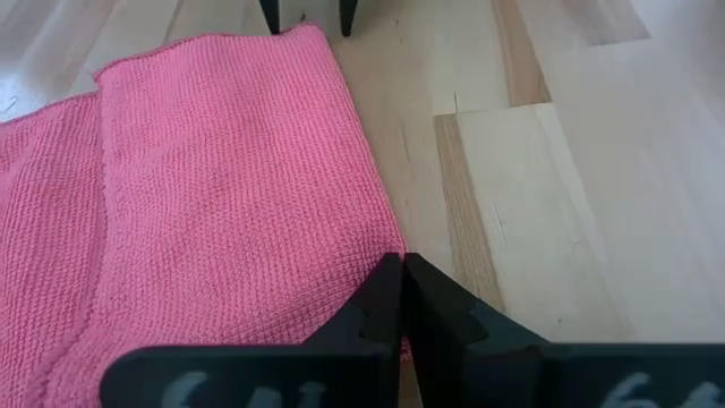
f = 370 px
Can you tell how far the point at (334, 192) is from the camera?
Somewhere near 0.118 meters.

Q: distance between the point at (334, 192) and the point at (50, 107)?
~0.145 meters

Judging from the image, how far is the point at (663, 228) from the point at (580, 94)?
I'd say 0.055 meters.

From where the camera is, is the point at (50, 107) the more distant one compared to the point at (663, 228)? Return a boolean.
True

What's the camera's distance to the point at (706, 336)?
Somewhere near 0.097 meters.

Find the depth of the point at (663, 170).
I'd estimate 0.118 meters.

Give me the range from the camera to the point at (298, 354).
0.035 meters.

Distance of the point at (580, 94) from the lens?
It's 0.134 meters away.

